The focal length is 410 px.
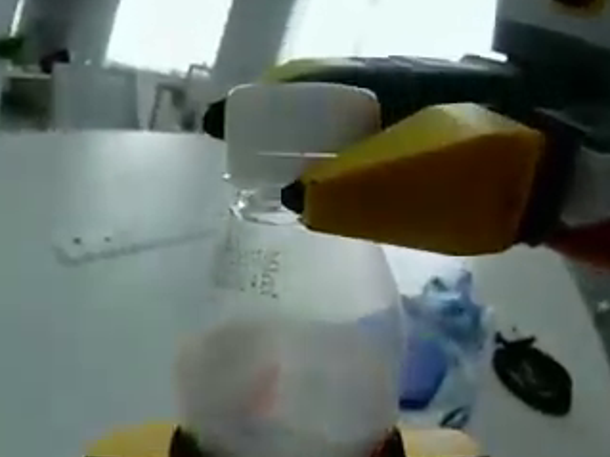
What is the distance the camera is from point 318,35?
271.4 cm

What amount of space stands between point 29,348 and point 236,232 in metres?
0.225

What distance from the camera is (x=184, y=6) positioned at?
321.3cm

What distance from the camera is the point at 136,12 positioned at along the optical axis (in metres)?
3.469

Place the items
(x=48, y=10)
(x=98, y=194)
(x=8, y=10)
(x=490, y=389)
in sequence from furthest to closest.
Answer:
(x=48, y=10)
(x=8, y=10)
(x=98, y=194)
(x=490, y=389)

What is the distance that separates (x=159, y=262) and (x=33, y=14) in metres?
6.062

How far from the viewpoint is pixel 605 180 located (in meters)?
0.081

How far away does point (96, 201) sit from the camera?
0.482 metres

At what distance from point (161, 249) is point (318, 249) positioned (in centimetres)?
36.7

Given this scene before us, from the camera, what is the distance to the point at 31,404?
17.7 centimetres

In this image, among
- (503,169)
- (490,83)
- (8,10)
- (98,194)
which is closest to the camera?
(503,169)

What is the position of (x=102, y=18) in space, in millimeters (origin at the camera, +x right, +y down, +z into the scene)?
(-2191, -2389, 3673)

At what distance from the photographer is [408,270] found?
0.593 m

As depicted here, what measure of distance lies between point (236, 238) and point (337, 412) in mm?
44

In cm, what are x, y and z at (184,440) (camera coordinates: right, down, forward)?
(-3.1, 5.5, 9.2)

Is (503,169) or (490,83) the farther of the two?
(490,83)

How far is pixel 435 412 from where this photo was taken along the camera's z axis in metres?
0.278

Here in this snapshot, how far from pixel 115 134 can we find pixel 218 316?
3.178ft

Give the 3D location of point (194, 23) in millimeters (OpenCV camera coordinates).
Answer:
(-948, -1835, 3192)

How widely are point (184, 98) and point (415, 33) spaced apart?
157.2 cm

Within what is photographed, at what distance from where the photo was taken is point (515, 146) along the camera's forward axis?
0.069 m

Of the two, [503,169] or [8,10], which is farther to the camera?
[8,10]

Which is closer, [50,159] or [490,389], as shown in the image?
[490,389]
